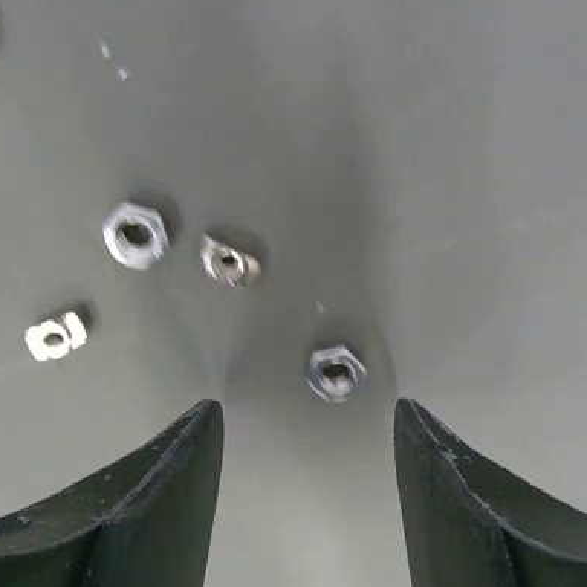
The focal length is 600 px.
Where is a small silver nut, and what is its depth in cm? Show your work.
Pixel: (133, 230)
Endpoints: (112, 211), (159, 259)
Size in the image = √((159 − 112)² + (259 − 211)²) = 67 px
Physical size ≈ 1.4 cm
Depth = focal length × physical size / size in the image = 600 × 1.4 / 67 = 12.5 cm
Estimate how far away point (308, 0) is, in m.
0.118
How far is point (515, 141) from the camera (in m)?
0.131
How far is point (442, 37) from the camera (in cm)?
12.2
